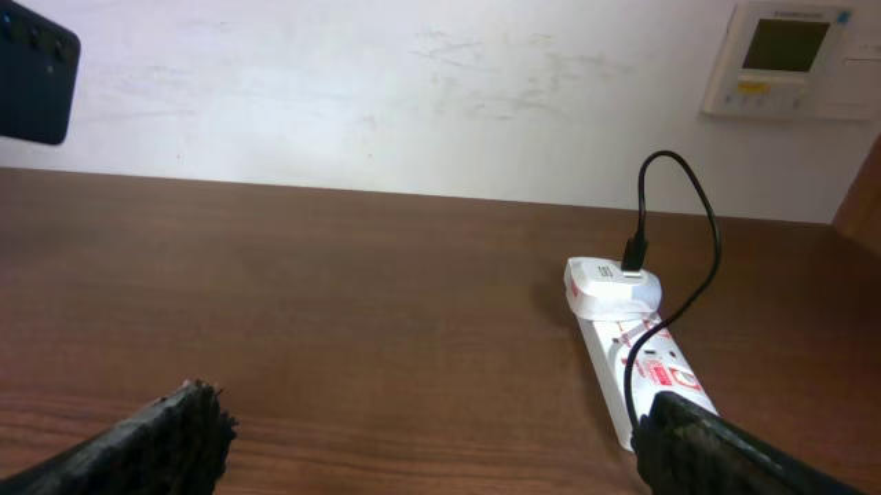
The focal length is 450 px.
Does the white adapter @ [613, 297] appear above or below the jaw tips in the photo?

above

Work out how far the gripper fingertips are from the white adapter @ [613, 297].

28.8cm

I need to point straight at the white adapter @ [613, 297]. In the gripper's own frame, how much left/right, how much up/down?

right 13.6cm; down 11.0cm

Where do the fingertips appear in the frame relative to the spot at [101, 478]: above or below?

above

